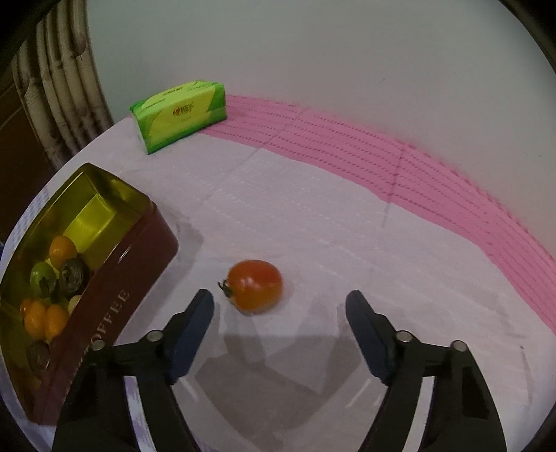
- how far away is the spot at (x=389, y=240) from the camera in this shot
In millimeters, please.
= 166
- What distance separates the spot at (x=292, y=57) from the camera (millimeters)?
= 251
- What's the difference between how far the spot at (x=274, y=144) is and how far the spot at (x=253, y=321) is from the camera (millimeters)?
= 113
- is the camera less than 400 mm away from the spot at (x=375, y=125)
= yep
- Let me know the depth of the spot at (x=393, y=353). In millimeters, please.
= 61
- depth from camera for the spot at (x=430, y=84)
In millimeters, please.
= 174
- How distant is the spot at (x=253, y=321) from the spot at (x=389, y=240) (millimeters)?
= 126
